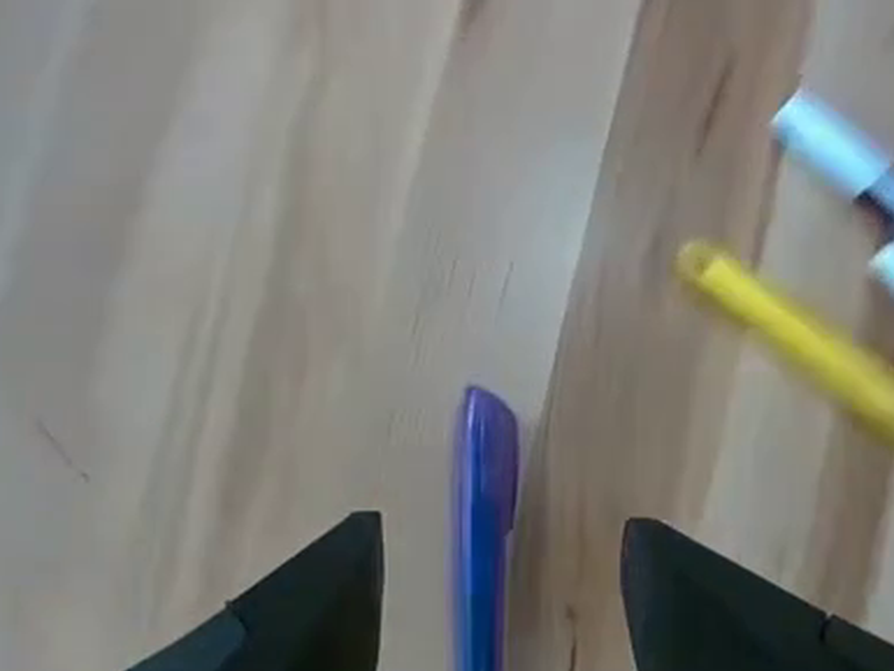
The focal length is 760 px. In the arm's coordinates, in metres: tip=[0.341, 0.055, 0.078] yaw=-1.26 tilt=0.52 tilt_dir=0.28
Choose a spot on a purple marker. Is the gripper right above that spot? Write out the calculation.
Purple marker: at (488, 558)
Spot straight below the gripper: (492, 555)
Offset right in the image ≈ -0.001 m
Offset up in the image ≈ 0.000 m
Image right, in the arm's axes = (cos(yaw), sin(yaw)) = (cos(-1.26), sin(-1.26)) = (0.306, -0.952)
Image up, in the arm's axes = (-sin(yaw), cos(yaw)) = (0.952, 0.306)
Move = offset right · image right + offset up · image up = -0.001 · (0.306, -0.952) + 0.000 · (0.952, 0.306) = (0.000, 0.001) m
New position = tip + move = (0.341, 0.055) + (0.000, 0.001) = (0.341, 0.056) m
Length of the move = √(0.000² + 0.001²) = 0.001 m
Lined up (within 0.02 m)? 0.001 < 0.02, so yes
